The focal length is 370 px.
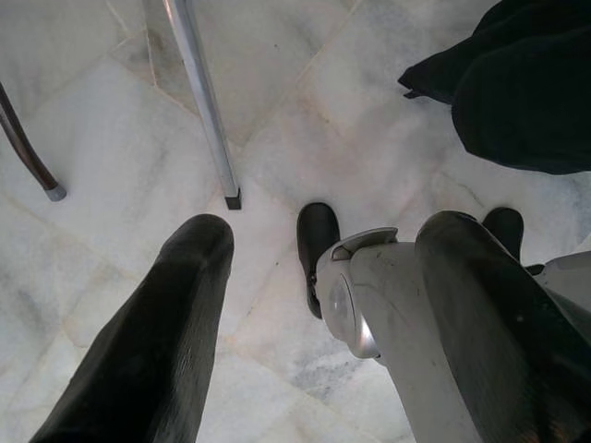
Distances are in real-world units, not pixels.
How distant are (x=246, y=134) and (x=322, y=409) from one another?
49.6 cm

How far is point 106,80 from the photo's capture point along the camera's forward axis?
587 millimetres

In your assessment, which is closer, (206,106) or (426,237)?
(426,237)

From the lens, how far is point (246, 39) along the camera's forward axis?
587 millimetres

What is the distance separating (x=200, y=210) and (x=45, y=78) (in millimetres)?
322

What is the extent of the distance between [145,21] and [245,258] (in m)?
0.410

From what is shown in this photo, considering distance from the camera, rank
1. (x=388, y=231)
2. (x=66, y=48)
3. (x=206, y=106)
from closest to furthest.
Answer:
(x=388, y=231) → (x=206, y=106) → (x=66, y=48)

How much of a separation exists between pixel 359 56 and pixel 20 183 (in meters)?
0.592

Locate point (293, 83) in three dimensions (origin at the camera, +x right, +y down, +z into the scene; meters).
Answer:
(-0.005, -0.228, 0.596)

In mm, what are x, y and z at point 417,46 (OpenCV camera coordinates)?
(196, -288, 593)

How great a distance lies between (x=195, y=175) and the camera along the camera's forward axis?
60.9 cm

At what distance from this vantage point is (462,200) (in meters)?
0.625

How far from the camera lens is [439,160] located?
0.615m

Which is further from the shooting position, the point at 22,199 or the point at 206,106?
the point at 22,199

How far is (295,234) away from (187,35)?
1.228 ft

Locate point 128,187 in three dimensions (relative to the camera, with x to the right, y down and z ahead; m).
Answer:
(-0.277, -0.061, 0.610)

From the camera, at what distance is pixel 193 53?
32.4 cm

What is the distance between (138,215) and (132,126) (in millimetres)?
145

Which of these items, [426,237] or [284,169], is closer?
[426,237]

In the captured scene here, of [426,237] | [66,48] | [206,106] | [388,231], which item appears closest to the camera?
[426,237]

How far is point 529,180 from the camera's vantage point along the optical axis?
620 mm

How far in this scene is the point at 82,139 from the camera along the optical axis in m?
0.598

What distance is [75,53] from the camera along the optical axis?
58.0 centimetres
